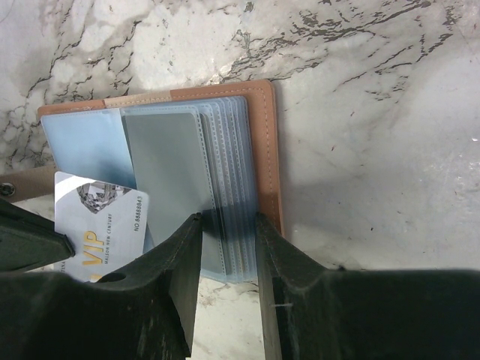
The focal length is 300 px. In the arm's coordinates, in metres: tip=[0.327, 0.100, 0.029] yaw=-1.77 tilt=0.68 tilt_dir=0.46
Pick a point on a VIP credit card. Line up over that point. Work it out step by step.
VIP credit card: pixel (100, 215)
Spot straight below the gripper: (230, 220)
Offset right in the image ~ -0.079 m
Offset up in the image ~ -0.007 m
Image right, in the arm's axes = (cos(yaw), sin(yaw)) = (cos(-1.77), sin(-1.77)) = (-0.198, -0.980)
Image up, in the arm's axes = (-sin(yaw), cos(yaw)) = (0.980, -0.198)
Move = offset right * image right + offset up * image up = -0.079 * (-0.198, -0.980) + (-0.007) * (0.980, -0.198) = (0.009, 0.079) m
New position = tip + move = (0.327, 0.100) + (0.009, 0.079) = (0.336, 0.179) m
Length of the move = sqrt(0.009**2 + 0.079**2) = 0.080 m
Lined up before moving (within 0.02 m)? 0.080 >= 0.02, so no
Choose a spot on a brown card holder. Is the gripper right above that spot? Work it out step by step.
Brown card holder: pixel (34, 183)
Spot straight below the gripper: (230, 220)
Offset right in the image ~ -0.155 m
Offset up in the image ~ 0.000 m
Image right, in the arm's axes = (cos(yaw), sin(yaw)) = (cos(-1.77), sin(-1.77)) = (-0.198, -0.980)
Image up, in the arm's axes = (-sin(yaw), cos(yaw)) = (0.980, -0.198)
Move = offset right * image right + offset up * image up = -0.155 * (-0.198, -0.980) + 0.000 * (0.980, -0.198) = (0.031, 0.152) m
New position = tip + move = (0.327, 0.100) + (0.031, 0.152) = (0.358, 0.252) m
Length of the move = sqrt(0.031**2 + 0.152**2) = 0.155 m
Lined up (within 0.02 m)? 0.155 >= 0.02, so no
